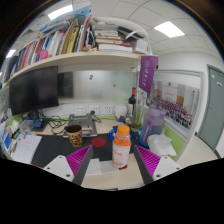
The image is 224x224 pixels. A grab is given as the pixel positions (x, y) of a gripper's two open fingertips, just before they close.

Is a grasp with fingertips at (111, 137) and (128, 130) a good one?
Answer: Yes

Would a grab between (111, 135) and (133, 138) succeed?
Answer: Yes

